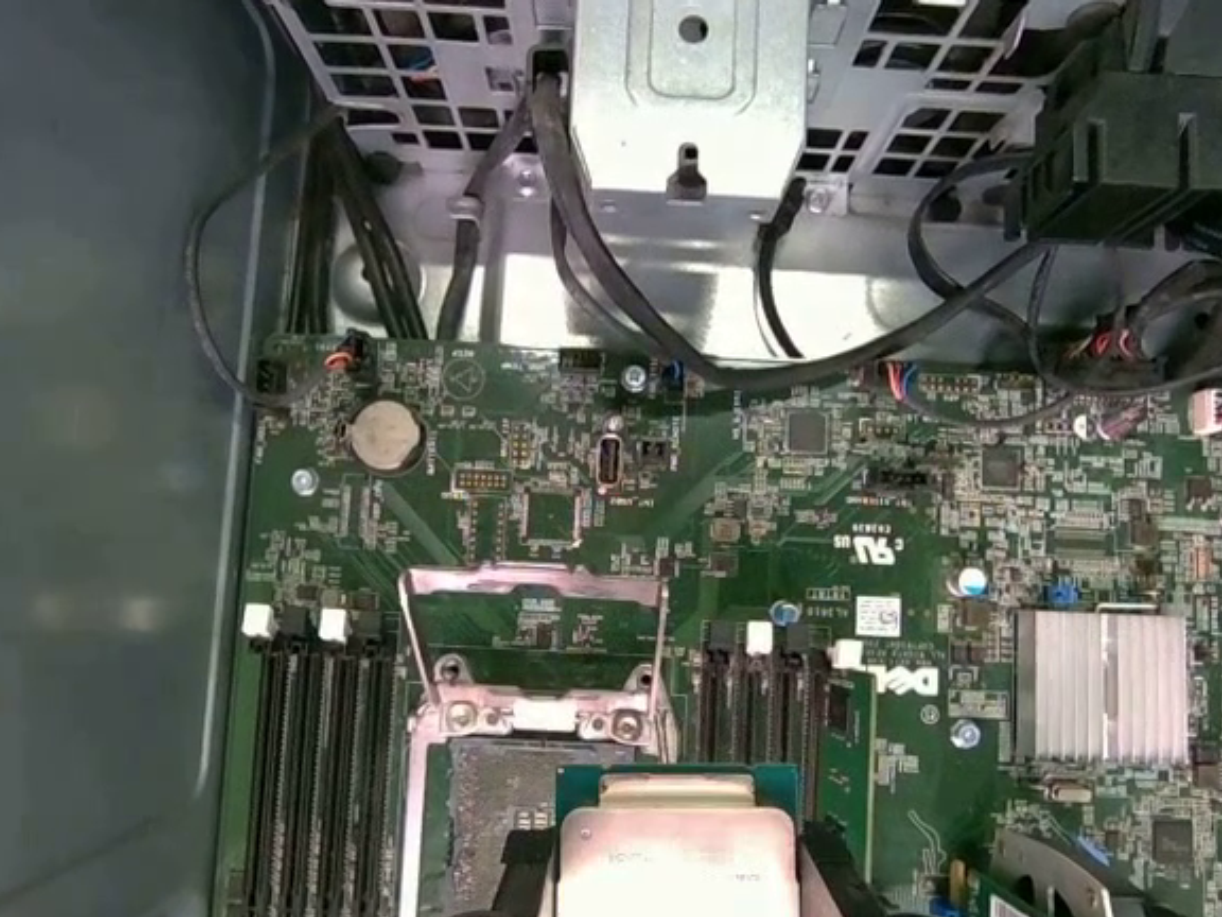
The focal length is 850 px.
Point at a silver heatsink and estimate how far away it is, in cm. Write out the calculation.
Pixel: (1102, 684)
Edges: (1018, 687), (1187, 689)
Size in pixels = √((1187 - 1018)² + (689 - 687)²) = 169 px
Physical size ≈ 4.6 cm
Depth = focal length · physical size / size in pixels = 850 · 4.6 / 169 = 23.1 cm
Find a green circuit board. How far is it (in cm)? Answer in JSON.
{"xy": [836, 508], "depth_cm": 24.7}
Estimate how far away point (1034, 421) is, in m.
0.249
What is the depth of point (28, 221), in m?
0.148
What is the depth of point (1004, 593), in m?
0.246
